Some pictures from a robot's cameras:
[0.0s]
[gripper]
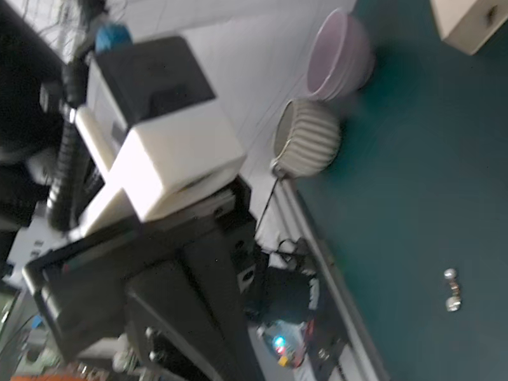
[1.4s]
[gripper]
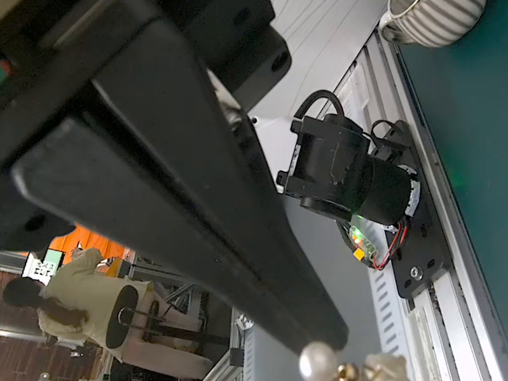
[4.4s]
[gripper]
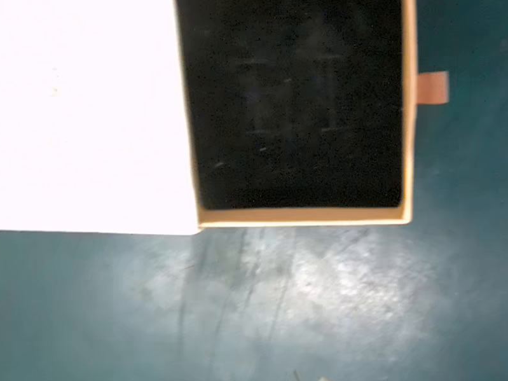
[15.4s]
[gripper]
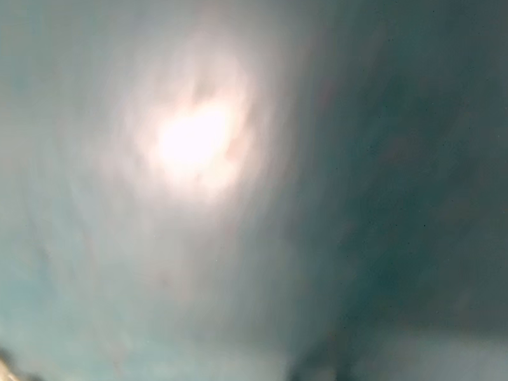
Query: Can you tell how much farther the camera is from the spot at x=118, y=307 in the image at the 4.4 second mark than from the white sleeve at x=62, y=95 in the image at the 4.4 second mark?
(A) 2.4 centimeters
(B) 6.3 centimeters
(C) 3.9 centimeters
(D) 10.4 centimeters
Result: B
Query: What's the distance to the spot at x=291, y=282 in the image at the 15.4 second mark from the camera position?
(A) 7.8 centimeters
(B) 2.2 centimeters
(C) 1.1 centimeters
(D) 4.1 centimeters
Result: A
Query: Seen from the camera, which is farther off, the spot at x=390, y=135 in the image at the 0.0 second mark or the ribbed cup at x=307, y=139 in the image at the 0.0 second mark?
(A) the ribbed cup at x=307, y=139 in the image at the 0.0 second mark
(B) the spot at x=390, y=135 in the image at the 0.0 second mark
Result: A
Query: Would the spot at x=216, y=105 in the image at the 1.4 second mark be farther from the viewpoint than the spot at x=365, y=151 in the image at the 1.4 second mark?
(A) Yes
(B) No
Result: B
